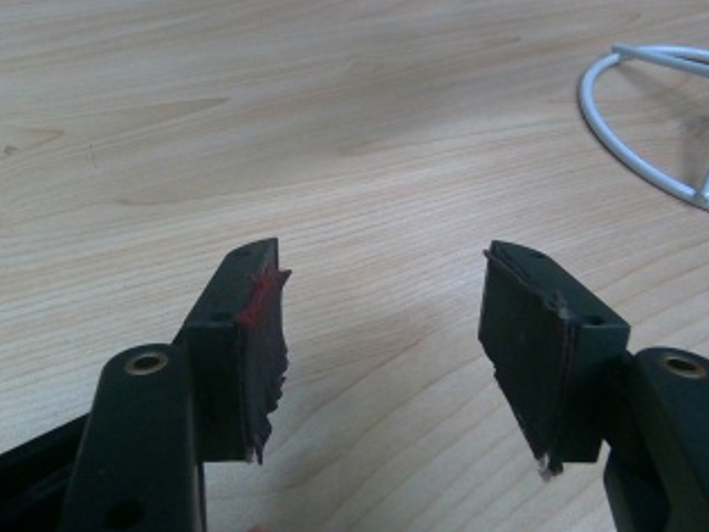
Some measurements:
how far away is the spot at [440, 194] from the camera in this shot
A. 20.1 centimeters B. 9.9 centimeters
A
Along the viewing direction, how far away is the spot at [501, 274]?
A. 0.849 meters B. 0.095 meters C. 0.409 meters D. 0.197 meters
B
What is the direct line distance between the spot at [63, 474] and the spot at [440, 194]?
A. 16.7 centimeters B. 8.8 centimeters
A
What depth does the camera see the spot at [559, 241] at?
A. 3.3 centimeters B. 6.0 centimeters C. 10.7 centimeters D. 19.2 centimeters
D
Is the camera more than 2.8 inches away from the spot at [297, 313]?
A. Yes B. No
A
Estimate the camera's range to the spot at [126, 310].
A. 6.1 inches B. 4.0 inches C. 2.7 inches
A
